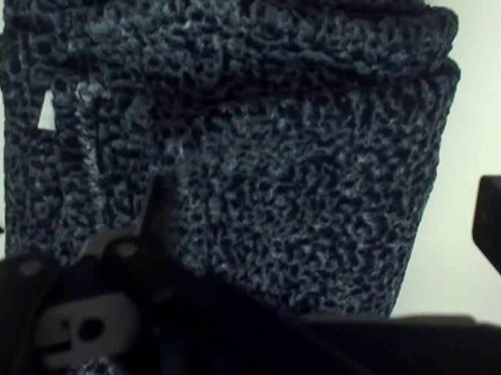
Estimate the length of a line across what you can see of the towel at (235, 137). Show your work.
True size ≈ 30.7 cm
Edges: (5, 114), (438, 159)
Apparent size = √((438 − 5)² + (159 − 114)²) = 435 px
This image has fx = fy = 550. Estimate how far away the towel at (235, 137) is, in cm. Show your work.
Distance = focal length × true size / apparent size = 550 × 30.7 / 435 = 38.8 cm
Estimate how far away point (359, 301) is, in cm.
42.9
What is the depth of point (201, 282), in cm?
9.7
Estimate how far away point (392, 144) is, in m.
0.361
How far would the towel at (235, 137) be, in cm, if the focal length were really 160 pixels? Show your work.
Distance = focal length × true size / apparent size = 160 × 30.7 / 435 = 11.3 cm
